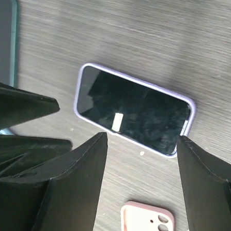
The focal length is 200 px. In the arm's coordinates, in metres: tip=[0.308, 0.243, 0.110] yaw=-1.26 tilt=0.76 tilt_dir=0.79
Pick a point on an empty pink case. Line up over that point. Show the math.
Empty pink case: at (147, 223)
Where the gripper would land: (172, 116)
Gap right in the image ~ -0.034 m
Gap up in the image ~ -0.162 m
Image right, in the arm's axes = (cos(yaw), sin(yaw)) = (cos(-1.26), sin(-1.26)) = (0.306, -0.952)
Image up, in the arm's axes = (-sin(yaw), cos(yaw)) = (0.952, 0.306)
Move = gap right * image right + gap up * image up = -0.034 * (0.306, -0.952) + (-0.162) * (0.952, 0.306) = (-0.165, -0.017) m
New position = tip + move = (0.308, 0.243) + (-0.165, -0.017) = (0.143, 0.226) m
Length of the move = sqrt((-0.165)**2 + (-0.017)**2) = 0.166 m
Lined up before moving (within 0.02 m)? 0.166 >= 0.02, so no
